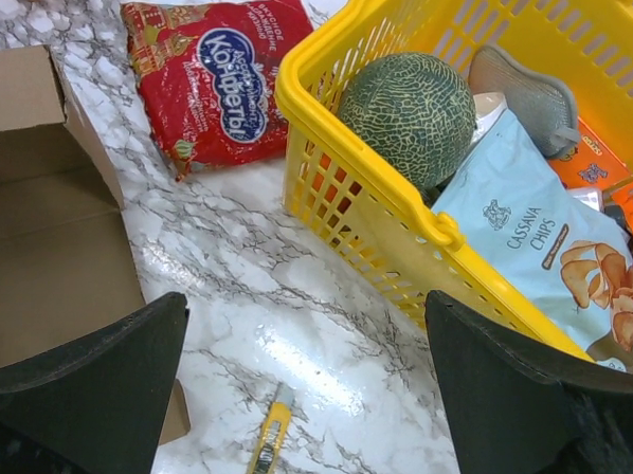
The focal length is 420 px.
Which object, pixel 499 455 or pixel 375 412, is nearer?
pixel 499 455

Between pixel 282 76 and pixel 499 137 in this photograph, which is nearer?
pixel 282 76

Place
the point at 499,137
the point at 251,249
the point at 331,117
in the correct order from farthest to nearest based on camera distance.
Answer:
the point at 251,249, the point at 499,137, the point at 331,117

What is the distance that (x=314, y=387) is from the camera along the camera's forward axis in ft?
1.48

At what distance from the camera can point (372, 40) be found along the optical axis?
1.138ft

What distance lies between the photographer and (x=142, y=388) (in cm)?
11.2

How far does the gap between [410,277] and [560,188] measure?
186mm

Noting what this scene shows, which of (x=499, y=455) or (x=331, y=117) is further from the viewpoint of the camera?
(x=331, y=117)

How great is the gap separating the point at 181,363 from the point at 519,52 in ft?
1.60

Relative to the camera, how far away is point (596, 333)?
1.125 feet

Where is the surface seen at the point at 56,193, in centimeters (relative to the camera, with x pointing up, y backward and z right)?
(4.6, -43.8, -27.4)

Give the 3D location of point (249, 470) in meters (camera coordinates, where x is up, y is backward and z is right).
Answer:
(-0.234, -0.410, -0.067)

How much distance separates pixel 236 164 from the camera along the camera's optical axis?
1.570 ft

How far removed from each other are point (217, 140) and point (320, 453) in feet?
1.16

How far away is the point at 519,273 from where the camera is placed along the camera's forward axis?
35.5cm

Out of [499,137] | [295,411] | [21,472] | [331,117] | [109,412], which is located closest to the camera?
[21,472]

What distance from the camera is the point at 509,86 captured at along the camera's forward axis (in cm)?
43.2

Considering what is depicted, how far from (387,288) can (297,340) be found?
0.376 feet

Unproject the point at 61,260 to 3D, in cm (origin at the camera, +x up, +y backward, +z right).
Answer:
(-2.4, -42.3, -26.0)

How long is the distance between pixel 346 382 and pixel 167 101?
0.36 metres

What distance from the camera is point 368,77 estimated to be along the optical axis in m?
0.34

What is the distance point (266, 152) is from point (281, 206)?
0.07 meters

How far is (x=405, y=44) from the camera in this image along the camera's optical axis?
1.471 feet
